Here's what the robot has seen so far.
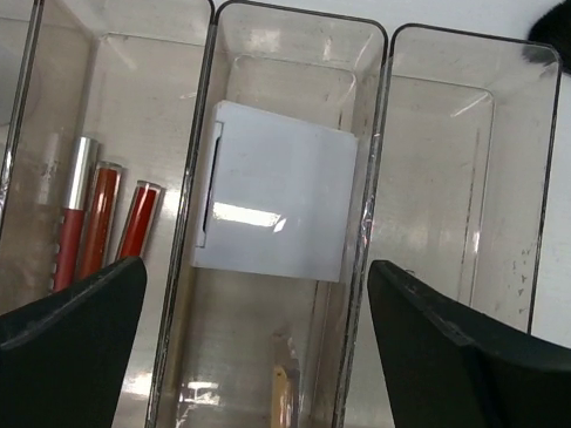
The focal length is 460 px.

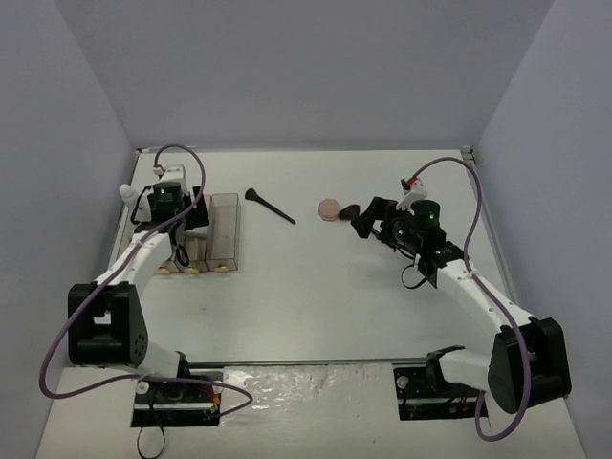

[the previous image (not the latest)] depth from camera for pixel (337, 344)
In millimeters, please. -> 210 millimeters.
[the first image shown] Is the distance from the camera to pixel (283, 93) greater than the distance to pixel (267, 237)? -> Yes.
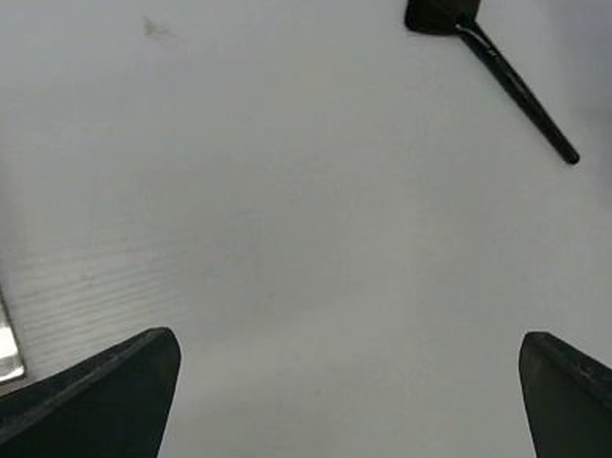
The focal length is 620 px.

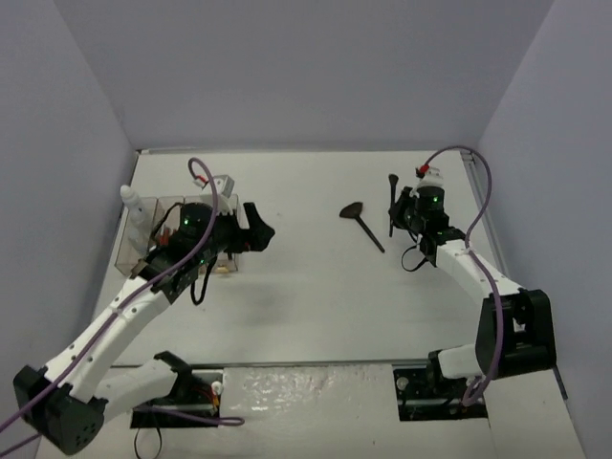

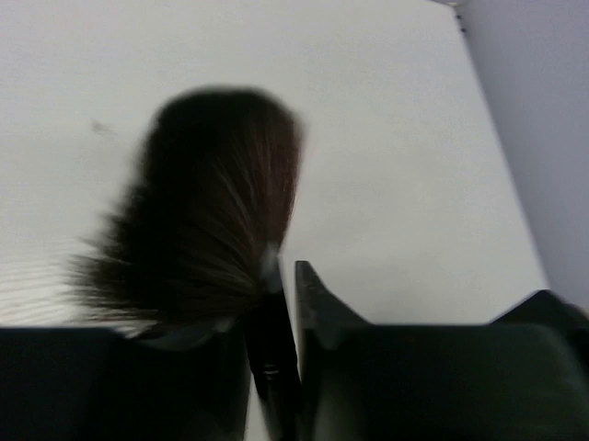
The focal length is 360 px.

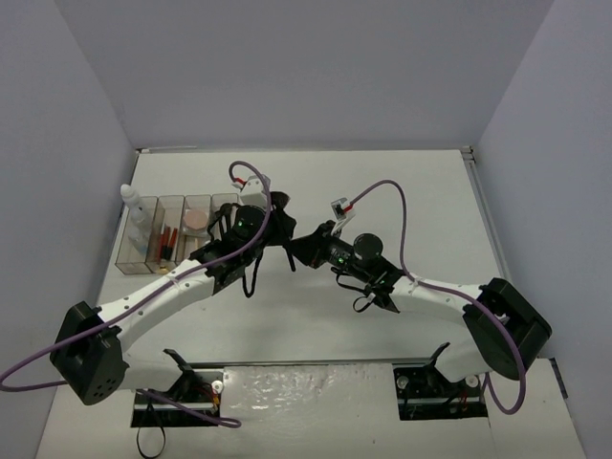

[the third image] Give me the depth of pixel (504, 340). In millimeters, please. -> 425 millimeters.
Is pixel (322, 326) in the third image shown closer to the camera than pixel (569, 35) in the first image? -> No.
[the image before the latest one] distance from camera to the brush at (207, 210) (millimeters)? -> 118 millimeters.
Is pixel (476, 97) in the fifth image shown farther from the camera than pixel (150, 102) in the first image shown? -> Yes.
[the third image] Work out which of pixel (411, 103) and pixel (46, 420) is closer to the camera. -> Pixel (46, 420).
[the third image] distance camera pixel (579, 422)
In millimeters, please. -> 102 millimeters.
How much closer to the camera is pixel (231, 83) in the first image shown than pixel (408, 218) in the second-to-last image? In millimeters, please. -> 209 millimeters.
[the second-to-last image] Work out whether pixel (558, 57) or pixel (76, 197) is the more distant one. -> Pixel (558, 57).
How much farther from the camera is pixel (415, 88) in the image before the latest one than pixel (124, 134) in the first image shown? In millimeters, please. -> 291 millimeters.
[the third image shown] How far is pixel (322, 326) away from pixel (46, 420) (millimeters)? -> 297 millimeters.
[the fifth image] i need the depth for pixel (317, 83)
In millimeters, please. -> 455 millimeters.
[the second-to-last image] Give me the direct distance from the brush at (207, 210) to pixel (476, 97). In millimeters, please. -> 651 millimeters.
